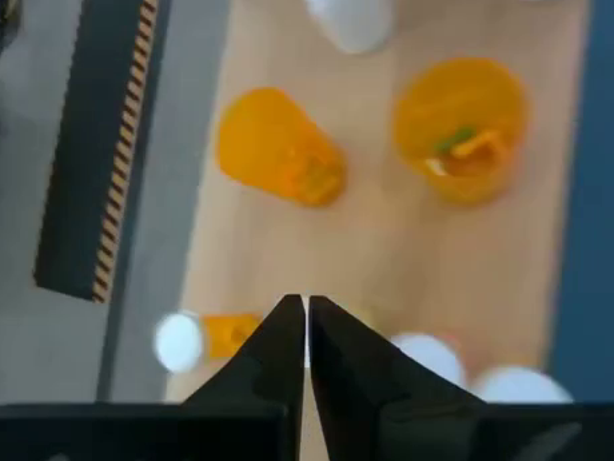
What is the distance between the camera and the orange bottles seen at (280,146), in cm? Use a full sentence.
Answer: The camera is separated from the orange bottles seen at (280,146) by 18.8cm.
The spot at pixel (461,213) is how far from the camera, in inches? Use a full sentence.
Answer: Measured from the camera, the spot at pixel (461,213) is 8.2in away.
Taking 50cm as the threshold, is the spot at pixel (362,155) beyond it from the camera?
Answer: no
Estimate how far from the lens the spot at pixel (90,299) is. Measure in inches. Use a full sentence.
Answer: The spot at pixel (90,299) lies at roughly 64.2in from the camera.
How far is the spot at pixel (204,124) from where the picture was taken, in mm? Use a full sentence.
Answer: The camera sees the spot at pixel (204,124) at a depth of 1507mm.
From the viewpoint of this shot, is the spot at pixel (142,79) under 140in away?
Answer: yes
